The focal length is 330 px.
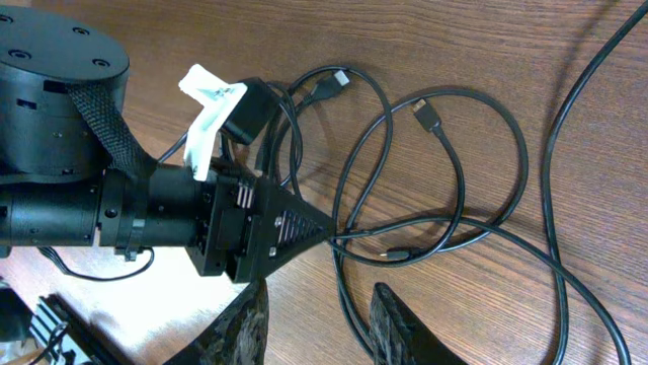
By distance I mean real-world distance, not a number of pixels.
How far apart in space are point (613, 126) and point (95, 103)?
12.38 inches

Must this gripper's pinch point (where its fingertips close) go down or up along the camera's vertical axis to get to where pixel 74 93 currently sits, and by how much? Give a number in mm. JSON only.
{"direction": "up", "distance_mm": 69}

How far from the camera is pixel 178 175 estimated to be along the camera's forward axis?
20.8cm

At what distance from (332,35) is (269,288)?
0.275 meters

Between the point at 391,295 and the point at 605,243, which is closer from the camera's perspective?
the point at 391,295

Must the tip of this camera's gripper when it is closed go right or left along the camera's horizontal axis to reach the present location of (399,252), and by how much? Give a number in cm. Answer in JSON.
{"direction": "right", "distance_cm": 6.9}

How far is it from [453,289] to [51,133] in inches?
11.04

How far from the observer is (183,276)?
41.4 centimetres

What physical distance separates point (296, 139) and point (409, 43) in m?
0.142

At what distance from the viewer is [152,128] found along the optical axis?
18.35 inches

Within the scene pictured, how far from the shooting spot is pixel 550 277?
0.240 meters

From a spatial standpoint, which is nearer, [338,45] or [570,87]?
[570,87]

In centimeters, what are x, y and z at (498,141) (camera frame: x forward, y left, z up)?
(26.2, -14.2, 3.2)

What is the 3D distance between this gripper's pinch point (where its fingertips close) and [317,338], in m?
0.258

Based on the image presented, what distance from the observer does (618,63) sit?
231 millimetres

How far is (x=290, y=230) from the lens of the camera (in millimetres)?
225

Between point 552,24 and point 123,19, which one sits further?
point 123,19

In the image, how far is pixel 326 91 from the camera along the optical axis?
12.82 inches

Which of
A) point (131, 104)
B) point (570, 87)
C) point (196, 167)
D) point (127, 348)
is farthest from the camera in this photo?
point (131, 104)

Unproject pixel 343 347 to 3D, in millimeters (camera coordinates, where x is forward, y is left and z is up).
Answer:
(309, -21, -157)

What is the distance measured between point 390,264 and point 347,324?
0.249ft

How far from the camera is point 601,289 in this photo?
22.5 centimetres

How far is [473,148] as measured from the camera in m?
0.271

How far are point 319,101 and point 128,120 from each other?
32.8 cm

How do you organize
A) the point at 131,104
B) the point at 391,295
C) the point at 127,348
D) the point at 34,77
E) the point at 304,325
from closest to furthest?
1. the point at 391,295
2. the point at 34,77
3. the point at 304,325
4. the point at 127,348
5. the point at 131,104

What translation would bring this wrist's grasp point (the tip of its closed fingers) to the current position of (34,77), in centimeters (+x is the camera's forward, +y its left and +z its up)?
(2.5, 10.6, 7.3)

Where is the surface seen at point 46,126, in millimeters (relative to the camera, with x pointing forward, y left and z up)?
(132, 112, 22)
